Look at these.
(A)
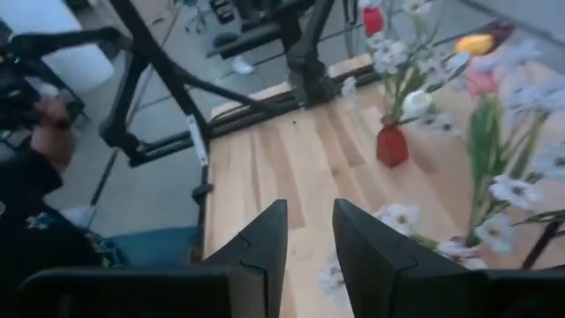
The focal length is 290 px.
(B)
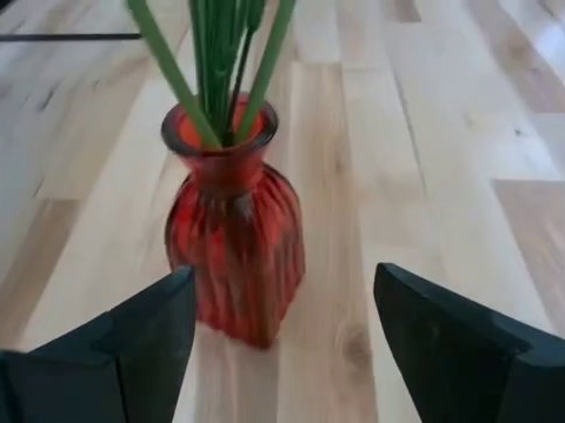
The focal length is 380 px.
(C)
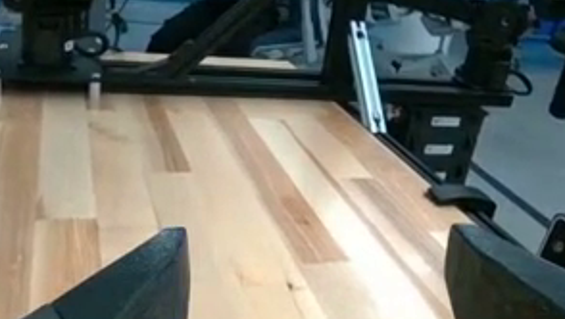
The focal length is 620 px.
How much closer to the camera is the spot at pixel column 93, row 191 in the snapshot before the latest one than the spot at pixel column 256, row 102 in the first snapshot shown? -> 0.61 m
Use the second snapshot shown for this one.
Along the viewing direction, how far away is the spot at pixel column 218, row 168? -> About 0.12 m
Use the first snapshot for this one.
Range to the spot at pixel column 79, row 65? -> About 3.63 m
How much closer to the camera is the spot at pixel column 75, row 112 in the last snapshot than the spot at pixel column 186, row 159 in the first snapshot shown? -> 1.74 m
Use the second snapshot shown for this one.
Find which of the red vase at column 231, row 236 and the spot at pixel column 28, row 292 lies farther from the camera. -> The spot at pixel column 28, row 292
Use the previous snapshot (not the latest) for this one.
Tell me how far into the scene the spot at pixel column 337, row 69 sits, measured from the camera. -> About 0.35 m
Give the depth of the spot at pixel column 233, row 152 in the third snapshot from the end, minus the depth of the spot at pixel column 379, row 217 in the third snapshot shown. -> 0.29 m
